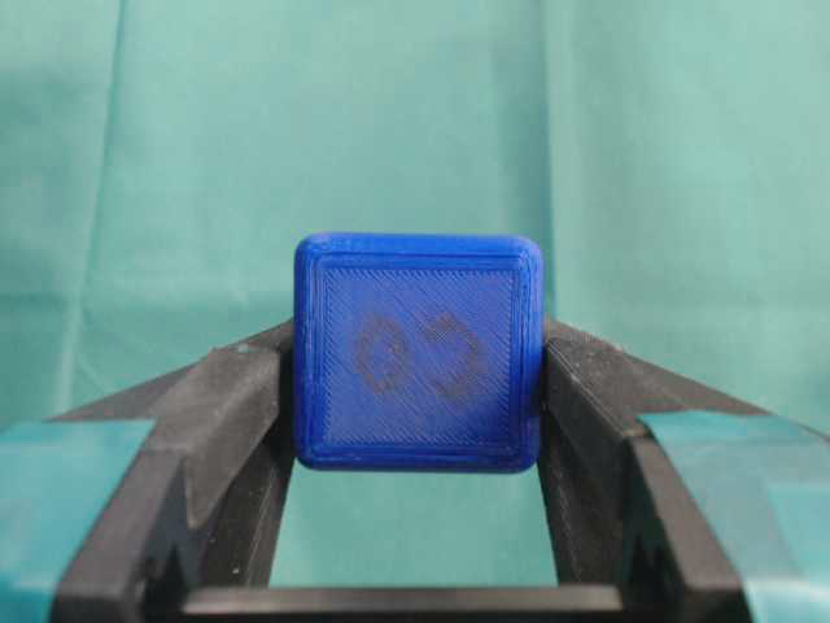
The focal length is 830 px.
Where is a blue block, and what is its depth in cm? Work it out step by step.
Location: (419, 327)
Edges: (295, 352), (541, 352)
Size in the image = 541 - 295 = 246 px
True size ≈ 4.2 cm
Distance = focal length × true size / size in the image = 830 × 4.2 / 246 = 14.2 cm
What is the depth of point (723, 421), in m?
0.103
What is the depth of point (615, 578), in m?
0.117
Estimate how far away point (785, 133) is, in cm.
44.6
